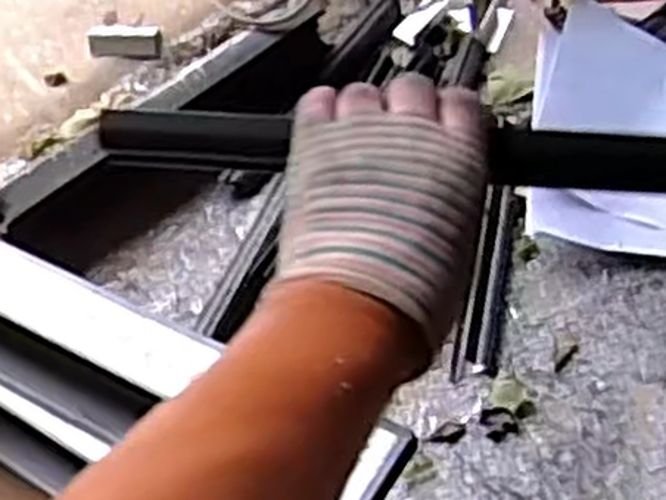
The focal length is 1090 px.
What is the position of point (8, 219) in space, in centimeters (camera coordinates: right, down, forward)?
(-27.2, -2.7, 93.8)

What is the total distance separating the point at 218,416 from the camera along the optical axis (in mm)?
358

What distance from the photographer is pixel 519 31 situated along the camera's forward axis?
1141 millimetres

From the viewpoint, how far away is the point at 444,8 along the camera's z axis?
113.7 cm

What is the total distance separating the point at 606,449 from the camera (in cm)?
89.2

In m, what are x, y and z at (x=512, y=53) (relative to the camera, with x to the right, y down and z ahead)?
(0.187, -0.204, 1.117)

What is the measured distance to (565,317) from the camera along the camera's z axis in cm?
95.9

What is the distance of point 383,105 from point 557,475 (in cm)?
47.4

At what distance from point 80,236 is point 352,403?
0.615m

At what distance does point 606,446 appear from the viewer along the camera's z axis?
893 millimetres

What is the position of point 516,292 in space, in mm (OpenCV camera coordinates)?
(166, 38, 972)

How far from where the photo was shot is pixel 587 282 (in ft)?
3.218

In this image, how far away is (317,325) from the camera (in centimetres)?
41.2

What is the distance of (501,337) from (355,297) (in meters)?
0.536

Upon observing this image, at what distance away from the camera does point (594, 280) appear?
3.220 feet
